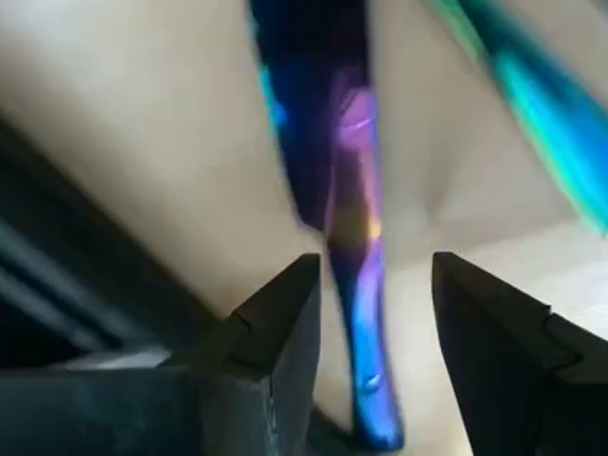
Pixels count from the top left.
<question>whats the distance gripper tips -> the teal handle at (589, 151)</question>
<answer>53mm</answer>
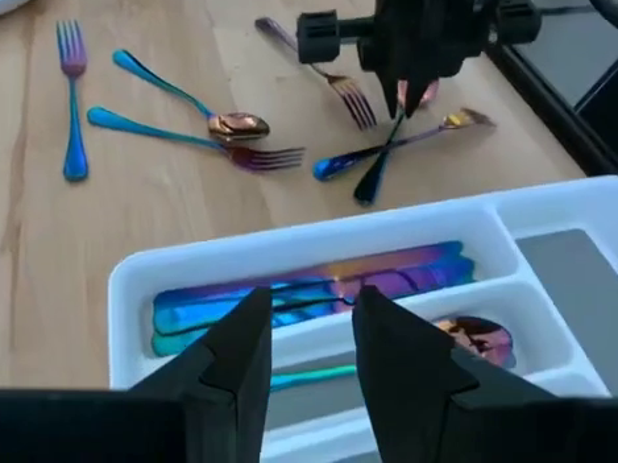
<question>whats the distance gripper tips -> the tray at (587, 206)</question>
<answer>331mm</answer>
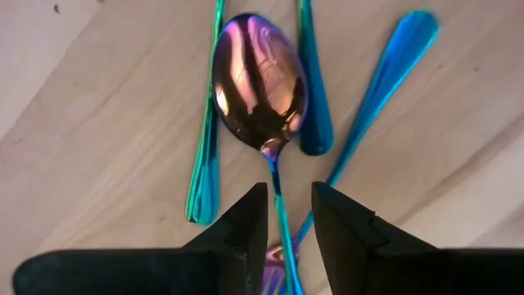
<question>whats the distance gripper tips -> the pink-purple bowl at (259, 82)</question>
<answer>51mm</answer>
